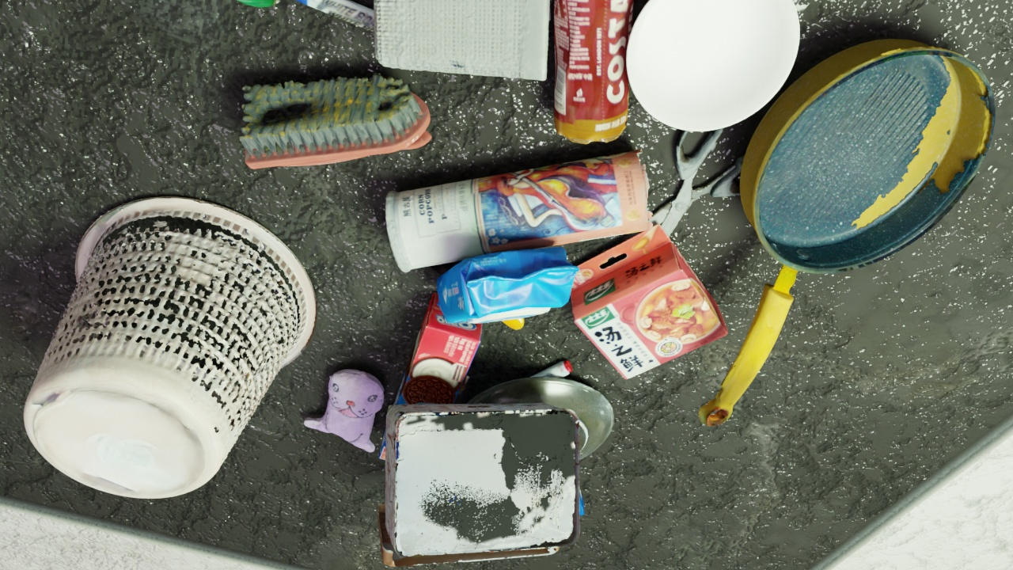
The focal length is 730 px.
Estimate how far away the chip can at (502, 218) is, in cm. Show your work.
Opposite edges: (387, 234), (647, 190)
Actual size across the line of sight ≈ 22.3 cm
Size in pixels = √((647 - 387)² + (234 - 190)²) = 264 px
Depth = focal length × actual size / size in pixels = 730 × 22.3 / 264 = 61.7 cm
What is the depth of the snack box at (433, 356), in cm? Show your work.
Opposite edges: (437, 294), (399, 405)
Actual size across the line of sight ≈ 12.2 cm
Size in pixels = √((437 - 399)² + (405 - 294)²) = 117 px
Depth = focal length × actual size / size in pixels = 730 × 12.2 / 117 = 76.1 cm
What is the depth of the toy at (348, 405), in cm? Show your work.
Opposite edges: (304, 420), (374, 450)
Actual size across the line of sight ≈ 8.2 cm
Size in pixels = √((374 - 304)² + (450 - 420)²) = 76 px
Depth = focal length × actual size / size in pixels = 730 × 8.2 / 76 = 78.8 cm
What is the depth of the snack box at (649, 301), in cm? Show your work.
Opposite edges: (584, 334), (697, 276)
Actual size across the line of sight ≈ 12.0 cm
Size in pixels = √((697 - 584)² + (334 - 276)²) = 127 px
Depth = focal length × actual size / size in pixels = 730 × 12.0 / 127 = 69.0 cm
